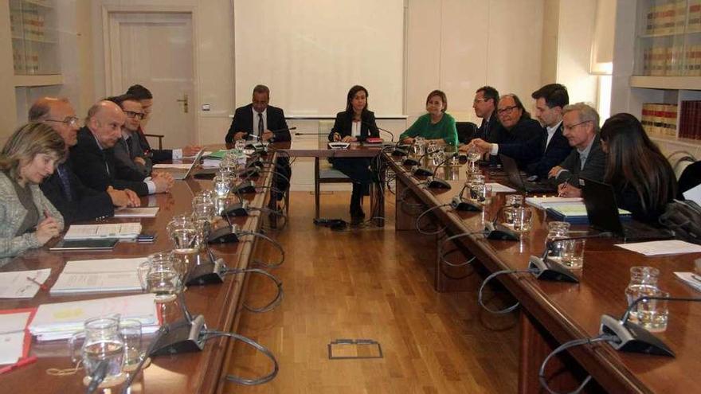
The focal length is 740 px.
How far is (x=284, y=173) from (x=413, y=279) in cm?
219

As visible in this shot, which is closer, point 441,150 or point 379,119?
point 441,150

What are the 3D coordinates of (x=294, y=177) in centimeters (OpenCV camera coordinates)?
(-65, -22, 850)

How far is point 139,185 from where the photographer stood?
374cm

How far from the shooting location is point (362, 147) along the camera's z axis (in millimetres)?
6332

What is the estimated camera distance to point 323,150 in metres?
6.20

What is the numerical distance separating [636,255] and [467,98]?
6.11 metres

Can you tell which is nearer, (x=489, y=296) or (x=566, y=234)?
(x=566, y=234)

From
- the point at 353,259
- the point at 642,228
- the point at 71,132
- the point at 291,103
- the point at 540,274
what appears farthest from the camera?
the point at 291,103

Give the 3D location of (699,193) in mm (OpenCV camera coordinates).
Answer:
(1372, -16, 2898)

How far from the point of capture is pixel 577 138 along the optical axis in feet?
13.2

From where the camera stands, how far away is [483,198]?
352 cm

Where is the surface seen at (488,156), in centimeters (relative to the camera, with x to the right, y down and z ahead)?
(99, -29, 529)

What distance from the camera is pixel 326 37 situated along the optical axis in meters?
8.19

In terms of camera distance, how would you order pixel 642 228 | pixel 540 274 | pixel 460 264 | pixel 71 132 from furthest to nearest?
pixel 460 264, pixel 71 132, pixel 642 228, pixel 540 274

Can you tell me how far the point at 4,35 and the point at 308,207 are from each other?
123 inches

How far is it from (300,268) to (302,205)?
2437 mm

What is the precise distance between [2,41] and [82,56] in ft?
6.01

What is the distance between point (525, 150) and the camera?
5.14m

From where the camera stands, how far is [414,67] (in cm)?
835

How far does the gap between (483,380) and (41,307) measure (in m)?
2.00

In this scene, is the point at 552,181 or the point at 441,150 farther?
the point at 441,150

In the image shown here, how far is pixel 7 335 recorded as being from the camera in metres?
1.64
